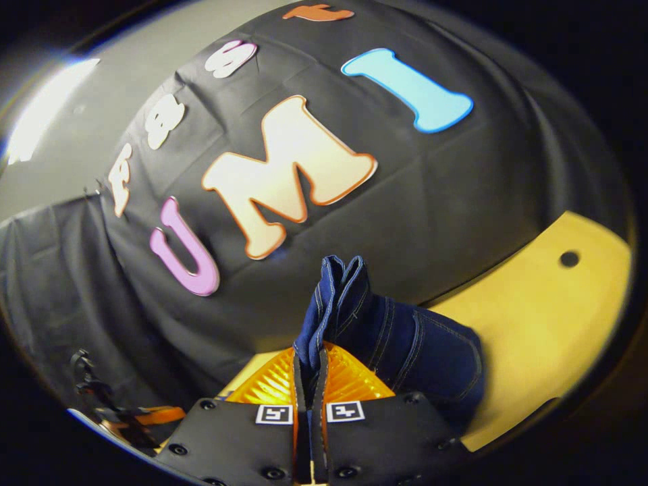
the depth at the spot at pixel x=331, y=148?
42.6 centimeters
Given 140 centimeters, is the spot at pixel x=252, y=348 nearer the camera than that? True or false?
True
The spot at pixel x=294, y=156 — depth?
44.9 centimeters
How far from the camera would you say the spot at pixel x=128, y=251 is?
68.5 centimeters
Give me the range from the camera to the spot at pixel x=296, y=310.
55.1 centimeters
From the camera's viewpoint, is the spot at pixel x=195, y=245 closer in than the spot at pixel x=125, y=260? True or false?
True
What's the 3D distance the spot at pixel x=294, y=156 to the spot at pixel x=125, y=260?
97.2 centimeters
